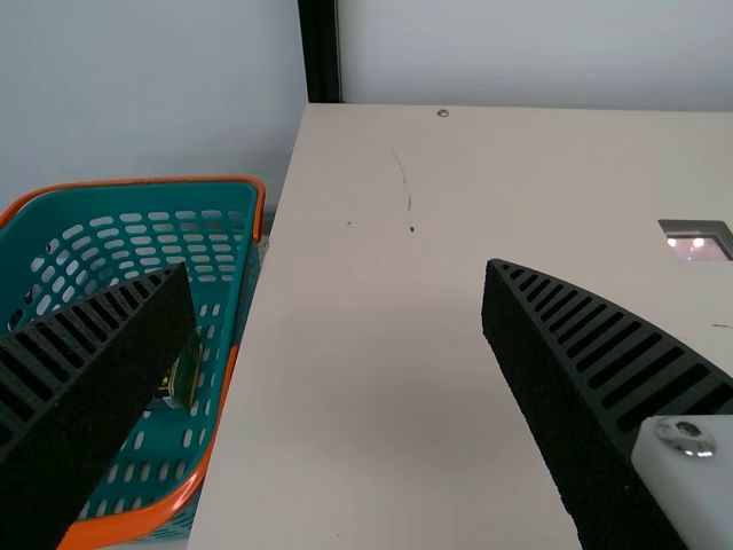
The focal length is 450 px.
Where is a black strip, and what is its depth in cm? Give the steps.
Position in the image: (318, 17)
Edge pixels: (304, 52), (338, 50)
Apparent size = sqrt((338 - 304)^2 + (52 - 50)^2) = 34 px
True size ≈ 4.0 cm
Depth = focal length * true size / apparent size = 450 * 4.0 / 34 = 52.9 cm
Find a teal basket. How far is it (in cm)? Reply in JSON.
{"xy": [75, 241], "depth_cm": 54.4}
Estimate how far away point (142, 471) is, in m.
0.489
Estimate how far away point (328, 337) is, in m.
0.335
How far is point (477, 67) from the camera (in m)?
0.563
